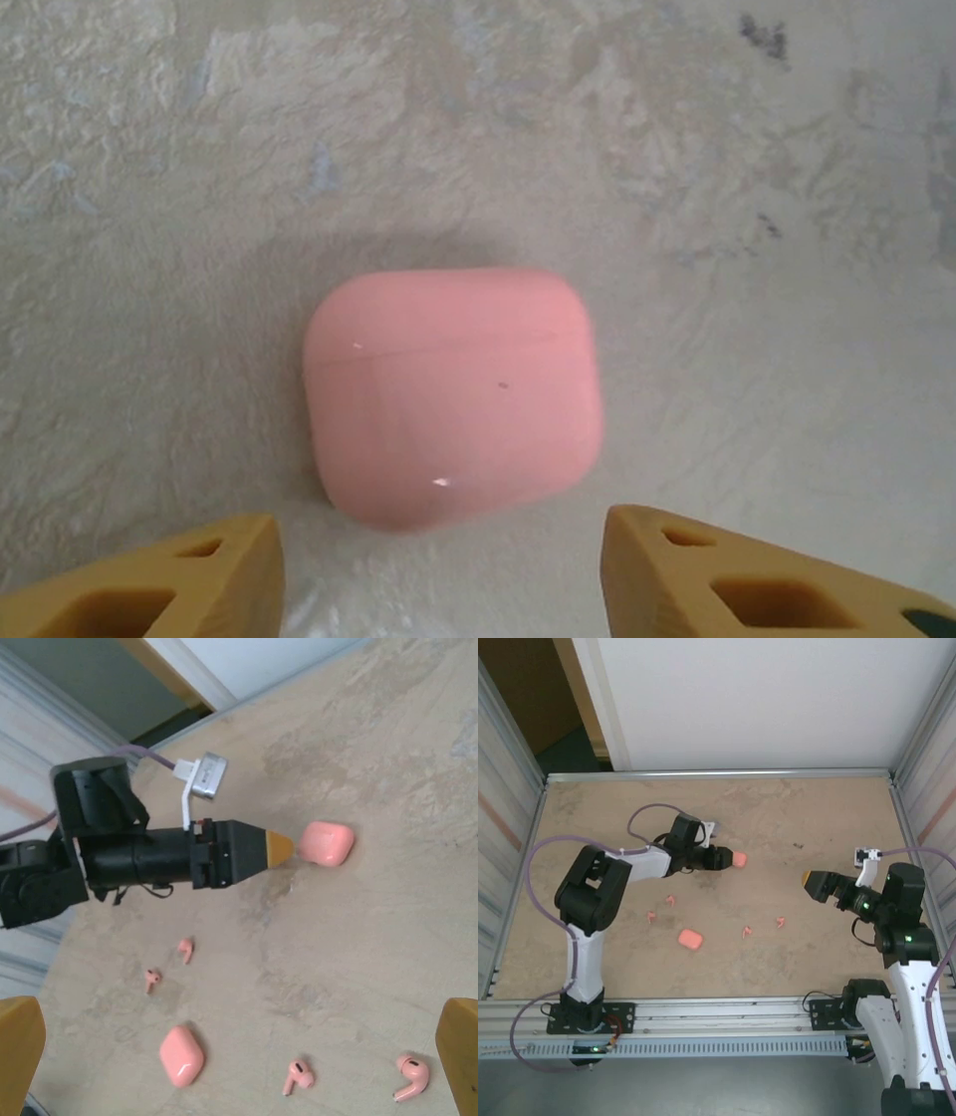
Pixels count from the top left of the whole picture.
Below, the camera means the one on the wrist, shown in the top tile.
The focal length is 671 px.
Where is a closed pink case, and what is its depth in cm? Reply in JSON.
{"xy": [453, 396], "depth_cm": 11.1}
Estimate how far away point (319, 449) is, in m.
0.108
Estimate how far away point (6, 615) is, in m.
0.069
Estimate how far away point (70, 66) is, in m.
0.107
